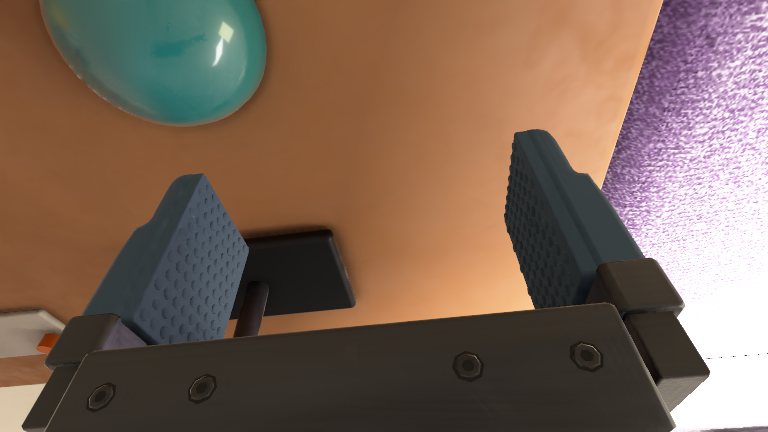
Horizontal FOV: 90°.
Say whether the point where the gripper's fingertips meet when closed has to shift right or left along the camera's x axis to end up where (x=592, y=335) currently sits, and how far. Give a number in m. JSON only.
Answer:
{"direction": "right", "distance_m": 0.039}

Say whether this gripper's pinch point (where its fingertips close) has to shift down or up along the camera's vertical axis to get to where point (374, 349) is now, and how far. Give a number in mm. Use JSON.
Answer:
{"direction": "down", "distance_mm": 28}

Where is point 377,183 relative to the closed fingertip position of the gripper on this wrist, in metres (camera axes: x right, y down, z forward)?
(0.001, -0.021, 0.189)

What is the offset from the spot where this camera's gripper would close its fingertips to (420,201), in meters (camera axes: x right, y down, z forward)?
(0.038, -0.006, 0.205)

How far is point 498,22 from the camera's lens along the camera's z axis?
9.21 inches

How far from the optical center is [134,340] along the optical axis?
0.089 m

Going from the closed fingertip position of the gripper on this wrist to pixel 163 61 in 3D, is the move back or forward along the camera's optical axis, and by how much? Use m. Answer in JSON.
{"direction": "forward", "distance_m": 0.069}

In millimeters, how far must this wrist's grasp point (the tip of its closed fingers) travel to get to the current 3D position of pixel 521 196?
50

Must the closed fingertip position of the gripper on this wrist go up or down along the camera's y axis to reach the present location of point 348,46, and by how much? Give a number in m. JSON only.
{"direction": "up", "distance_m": 0.099}

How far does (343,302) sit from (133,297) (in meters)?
0.336

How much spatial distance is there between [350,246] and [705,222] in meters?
0.573

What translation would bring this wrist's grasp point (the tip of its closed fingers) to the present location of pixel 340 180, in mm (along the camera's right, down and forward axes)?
(-29, -23, 186)

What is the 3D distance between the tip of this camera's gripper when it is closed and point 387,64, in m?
0.151

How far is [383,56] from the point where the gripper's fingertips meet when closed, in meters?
0.150

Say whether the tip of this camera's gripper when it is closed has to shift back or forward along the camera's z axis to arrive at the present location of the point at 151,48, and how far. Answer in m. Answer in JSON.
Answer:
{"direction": "forward", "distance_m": 0.063}

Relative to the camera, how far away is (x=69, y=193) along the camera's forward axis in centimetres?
32.0

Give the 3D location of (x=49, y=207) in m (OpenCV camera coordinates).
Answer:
(-0.285, -0.007, 0.331)

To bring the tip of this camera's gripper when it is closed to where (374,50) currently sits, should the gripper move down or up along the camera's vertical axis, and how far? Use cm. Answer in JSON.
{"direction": "up", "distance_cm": 9.8}

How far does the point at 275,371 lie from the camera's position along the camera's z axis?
0.064 metres

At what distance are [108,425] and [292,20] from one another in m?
0.226
